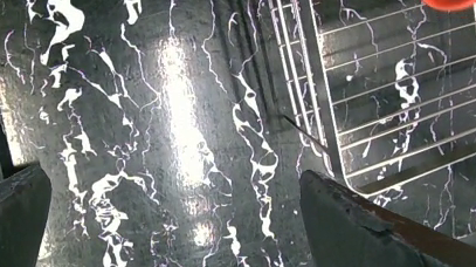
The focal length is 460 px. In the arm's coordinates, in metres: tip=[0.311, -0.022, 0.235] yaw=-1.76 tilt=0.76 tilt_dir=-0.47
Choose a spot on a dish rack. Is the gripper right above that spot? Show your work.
Dish rack: at (405, 89)
Where the gripper would land: (107, 98)
Error right in the image: about 0.280 m
Error up in the image: about 0.003 m
Image right, in the arm's axes = (cos(yaw), sin(yaw)) = (cos(-1.76), sin(-1.76)) = (-0.188, -0.982)
Image up, in the arm's axes = (-sin(yaw), cos(yaw)) = (0.982, -0.188)
Move = error right * image right + error up * image up = 0.280 * (-0.188, -0.982) + 0.003 * (0.982, -0.188) = (-0.050, -0.276) m
Target = tip + move = (0.311, -0.022) + (-0.050, -0.276) = (0.261, -0.298) m
Length of the move = sqrt((-0.050)^2 + (-0.276)^2) = 0.280 m
Lined up (within 0.02 m)? 0.280 >= 0.02, so no
